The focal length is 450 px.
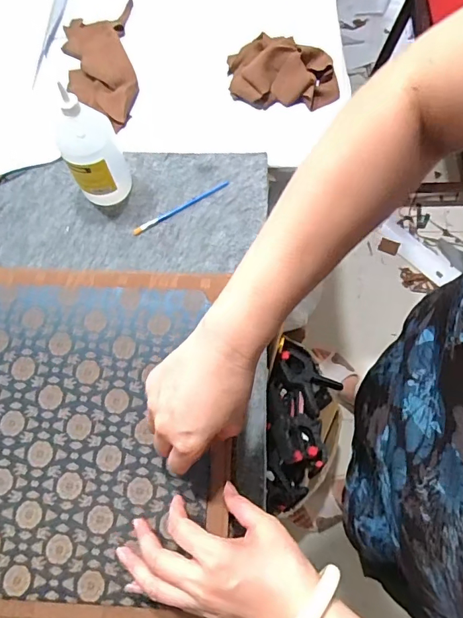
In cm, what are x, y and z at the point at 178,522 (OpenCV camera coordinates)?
(-4.3, 17.2, 36.2)

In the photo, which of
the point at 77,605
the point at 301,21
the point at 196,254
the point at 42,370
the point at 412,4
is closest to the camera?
the point at 77,605

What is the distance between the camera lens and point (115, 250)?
26.74 inches

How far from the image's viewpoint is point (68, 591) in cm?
40.4

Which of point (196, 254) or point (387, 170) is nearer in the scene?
point (387, 170)

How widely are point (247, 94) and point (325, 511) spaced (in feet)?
3.351

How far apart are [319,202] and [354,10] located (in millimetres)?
2332

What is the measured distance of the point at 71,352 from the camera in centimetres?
47.4

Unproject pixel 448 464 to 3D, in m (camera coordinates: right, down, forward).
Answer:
(0.115, 0.083, 0.239)

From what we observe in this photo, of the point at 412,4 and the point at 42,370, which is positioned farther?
the point at 412,4

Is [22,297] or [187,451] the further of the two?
[22,297]

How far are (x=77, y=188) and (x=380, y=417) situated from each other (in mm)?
561

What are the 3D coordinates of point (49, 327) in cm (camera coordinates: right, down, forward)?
(-19.7, 2.0, 48.7)

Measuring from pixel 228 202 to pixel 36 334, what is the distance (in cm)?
35.1

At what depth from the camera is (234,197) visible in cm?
69.3

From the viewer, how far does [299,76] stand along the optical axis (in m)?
0.767

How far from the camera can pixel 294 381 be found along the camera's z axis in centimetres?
106.8

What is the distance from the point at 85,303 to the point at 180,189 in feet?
0.967

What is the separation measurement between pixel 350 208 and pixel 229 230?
1.241 feet

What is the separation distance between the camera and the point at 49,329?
0.486m

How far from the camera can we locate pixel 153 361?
46.7 cm

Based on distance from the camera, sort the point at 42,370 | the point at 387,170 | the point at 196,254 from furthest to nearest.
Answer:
the point at 196,254
the point at 42,370
the point at 387,170

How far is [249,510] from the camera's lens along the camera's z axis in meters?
0.389
